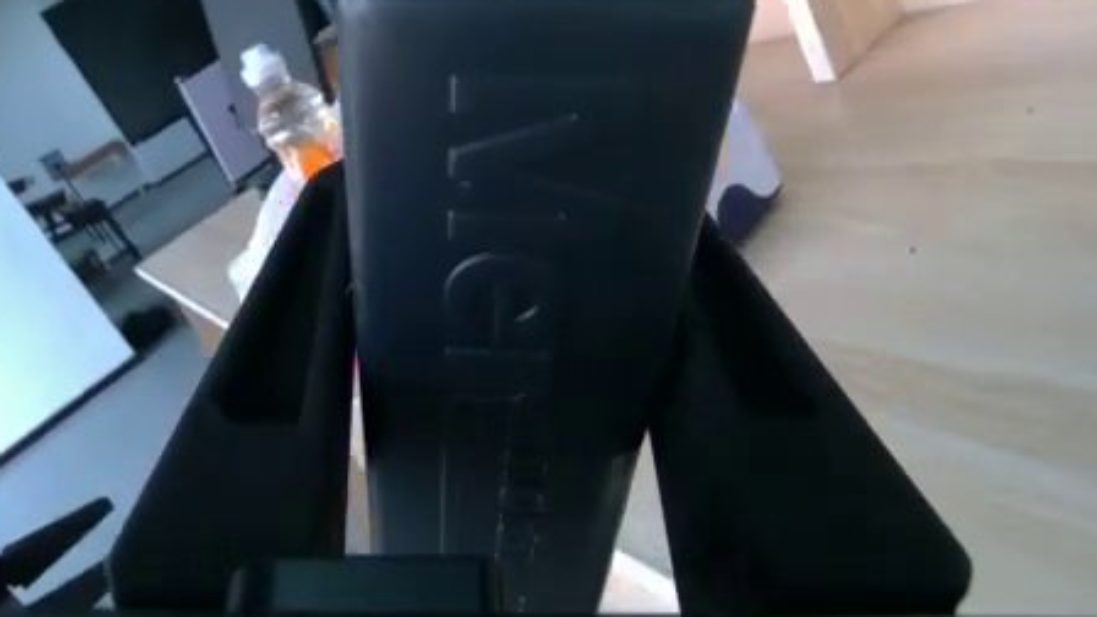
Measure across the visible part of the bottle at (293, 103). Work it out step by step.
Physical span ≈ 6.4 cm
Edges: (258, 127), (315, 89)
Span in pixels = sqrt((315 - 258)^2 + (127 - 89)^2) = 69 px
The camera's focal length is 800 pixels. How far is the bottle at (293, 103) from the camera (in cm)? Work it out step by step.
Distance from the camera = focal length * physical span / span in pixels = 800 * 6.4 / 69 = 74.2 cm
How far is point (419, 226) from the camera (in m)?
0.077
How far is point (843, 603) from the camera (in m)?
0.065
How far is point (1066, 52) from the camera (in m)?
0.480
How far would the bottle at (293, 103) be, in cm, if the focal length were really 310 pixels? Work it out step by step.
Distance from the camera = focal length * physical span / span in pixels = 310 * 6.4 / 69 = 28.8 cm
